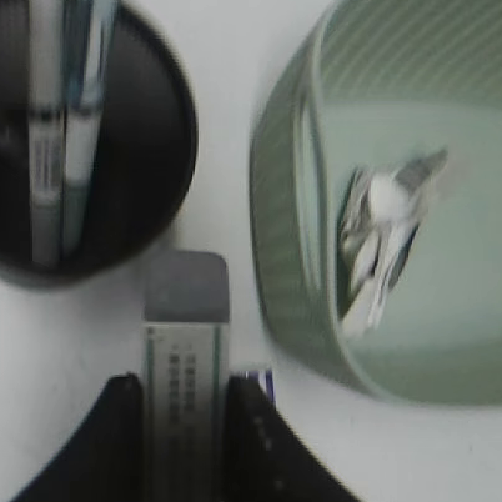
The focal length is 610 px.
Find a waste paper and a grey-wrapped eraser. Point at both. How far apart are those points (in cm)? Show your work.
Waste paper: pixel (387, 239), depth ≈ 30.8 cm
Grey-wrapped eraser: pixel (187, 356), depth ≈ 10.5 cm
Difference in the image plane ≈ 10.9 cm
Depth difference = 30.8 − 10.5 = 20.3 cm
Straight-line distance = √(difference in the image plane² + depth difference²) = √(10.9² + 20.3²) = 23.0 cm
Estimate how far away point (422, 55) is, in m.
0.29
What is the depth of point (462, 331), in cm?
32.5
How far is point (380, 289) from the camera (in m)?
0.31
